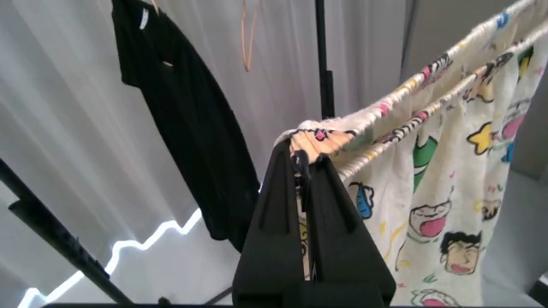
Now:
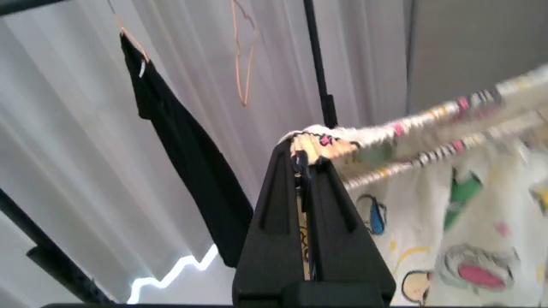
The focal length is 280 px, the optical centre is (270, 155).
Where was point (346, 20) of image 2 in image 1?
out of view
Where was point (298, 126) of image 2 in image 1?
[290, 102]
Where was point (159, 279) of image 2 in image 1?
[141, 242]
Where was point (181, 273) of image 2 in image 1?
[162, 236]
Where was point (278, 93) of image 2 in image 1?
[273, 66]
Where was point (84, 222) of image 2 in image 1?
[66, 182]
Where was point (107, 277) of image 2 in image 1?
[88, 238]
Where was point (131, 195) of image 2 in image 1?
[116, 158]
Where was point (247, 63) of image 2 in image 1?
[245, 32]
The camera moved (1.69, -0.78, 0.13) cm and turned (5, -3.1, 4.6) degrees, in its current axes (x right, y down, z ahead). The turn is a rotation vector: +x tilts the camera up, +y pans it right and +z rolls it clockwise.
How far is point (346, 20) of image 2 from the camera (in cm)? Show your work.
In image 1: out of view, so can't triangulate
Depth by eye ≈ 121.6 cm
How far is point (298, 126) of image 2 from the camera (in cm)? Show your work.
In image 1: (290, 102)
Lens distortion: small
Corrected for the turn = (290, 102) rotated by (-5, 3.1, -4.6) degrees = (302, 125)
Shift in x = 302 - 298 = 4 px, too small to triangulate
Depth by eye ≈ 134.2 cm
